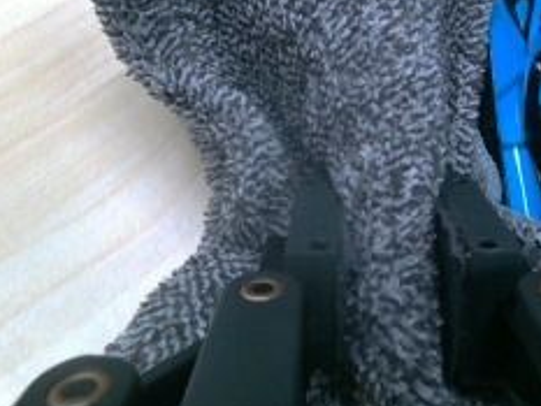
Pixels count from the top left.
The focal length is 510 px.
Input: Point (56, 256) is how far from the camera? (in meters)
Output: 0.124 meters
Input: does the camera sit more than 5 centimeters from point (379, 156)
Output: yes
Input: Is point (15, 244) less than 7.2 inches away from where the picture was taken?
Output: yes
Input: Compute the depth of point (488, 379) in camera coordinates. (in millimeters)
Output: 70 millimeters
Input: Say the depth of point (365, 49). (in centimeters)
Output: 8.2 centimeters
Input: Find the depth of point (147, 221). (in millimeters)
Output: 127 millimeters
